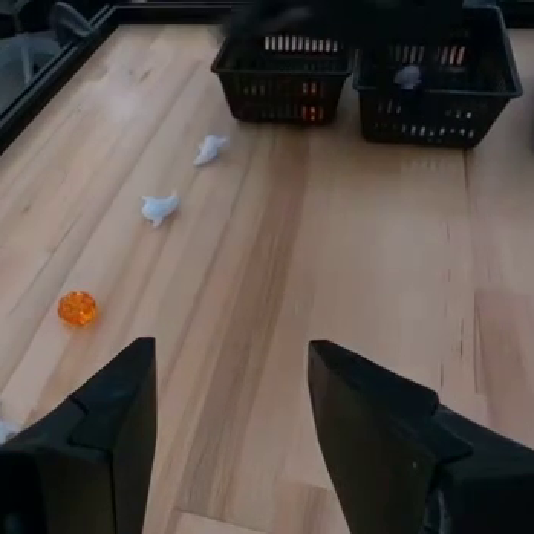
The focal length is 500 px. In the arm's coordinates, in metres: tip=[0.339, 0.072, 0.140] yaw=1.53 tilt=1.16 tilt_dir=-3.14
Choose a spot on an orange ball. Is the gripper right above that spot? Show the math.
Orange ball: pixel (77, 305)
Going straight down, the gripper lands: below the image
Error right in the image ≈ -0.104 m
Error up in the image ≈ 0.143 m
Image right, in the arm's axes = (cos(yaw), sin(yaw)) = (cos(1.53), sin(1.53)) = (0.041, 0.999)
Image up, in the arm's axes = (-sin(yaw), cos(yaw)) = (-0.999, 0.041)
Move = error right · image right + error up · image up = -0.104 · (0.041, 0.999) + 0.143 · (-0.999, 0.041) = (-0.147, -0.098) m
New position = tip + move = (0.339, 0.072) + (-0.147, -0.098) = (0.192, -0.026) m
Length of the move = √((-0.147)² + (-0.098)²) = 0.177 m
Lined up (within 0.02 m)? 0.177 ≥ 0.02, so no
